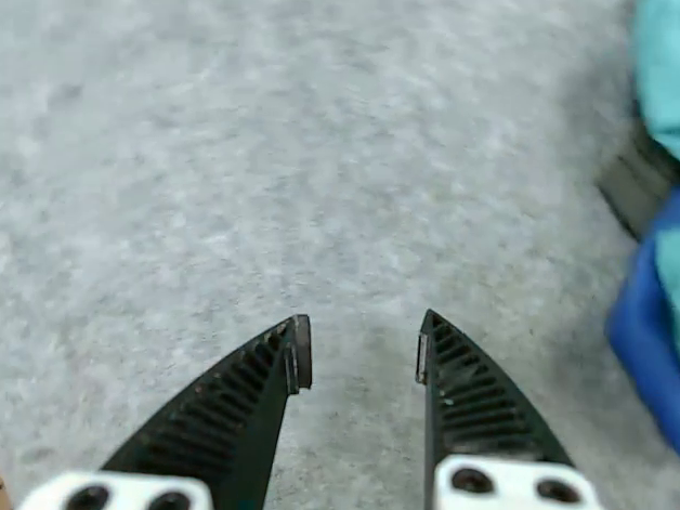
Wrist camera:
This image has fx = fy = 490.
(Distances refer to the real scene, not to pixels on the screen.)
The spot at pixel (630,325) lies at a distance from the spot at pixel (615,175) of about 5.0 centimetres.
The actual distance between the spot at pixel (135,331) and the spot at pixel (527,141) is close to 15.3 centimetres.
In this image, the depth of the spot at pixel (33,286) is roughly 17.5 centimetres.
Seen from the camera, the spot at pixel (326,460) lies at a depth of 17.9 centimetres.
